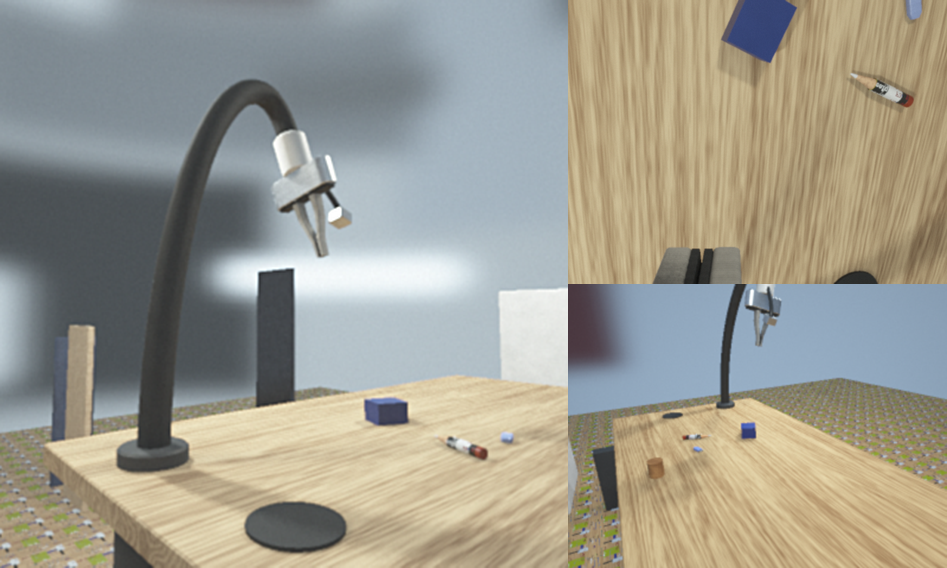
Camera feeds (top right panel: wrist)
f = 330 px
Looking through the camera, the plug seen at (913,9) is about 38.7 centimeters away.
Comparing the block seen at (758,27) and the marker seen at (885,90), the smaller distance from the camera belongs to the block.
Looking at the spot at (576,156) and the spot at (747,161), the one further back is the spot at (747,161).
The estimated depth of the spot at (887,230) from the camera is 49.9 centimeters.
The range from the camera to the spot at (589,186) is 36.0 centimeters.
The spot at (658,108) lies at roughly 35.3 centimeters from the camera.
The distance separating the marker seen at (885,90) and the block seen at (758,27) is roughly 18.3 centimeters.
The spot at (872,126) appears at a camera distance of 43.4 centimeters.
